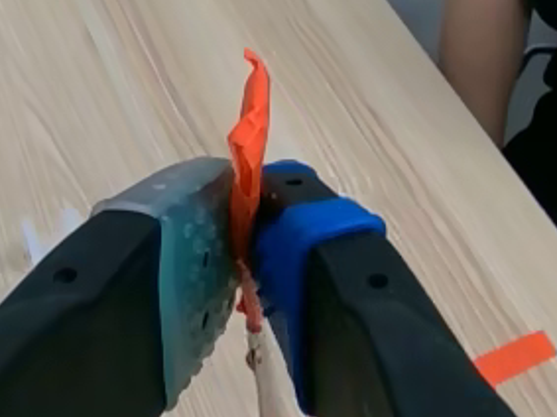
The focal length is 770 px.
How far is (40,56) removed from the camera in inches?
22.42

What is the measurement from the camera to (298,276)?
103 millimetres

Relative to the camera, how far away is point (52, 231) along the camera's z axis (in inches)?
19.39

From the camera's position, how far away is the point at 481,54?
71.8 cm

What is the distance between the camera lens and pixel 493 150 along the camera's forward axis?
593 mm

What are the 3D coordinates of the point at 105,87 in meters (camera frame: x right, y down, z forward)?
(-0.125, -0.088, 0.563)

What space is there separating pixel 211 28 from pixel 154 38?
1.87 inches

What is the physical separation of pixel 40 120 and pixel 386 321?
1.622ft

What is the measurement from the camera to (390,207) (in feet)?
1.796

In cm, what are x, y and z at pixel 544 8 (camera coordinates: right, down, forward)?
(23.6, -17.7, 66.4)

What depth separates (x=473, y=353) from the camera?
494 mm

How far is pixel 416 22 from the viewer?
0.985 metres

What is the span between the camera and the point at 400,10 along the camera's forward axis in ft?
3.202

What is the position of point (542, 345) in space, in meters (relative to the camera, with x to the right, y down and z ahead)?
(0.174, 0.090, 0.504)

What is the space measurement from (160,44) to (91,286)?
53.0 centimetres
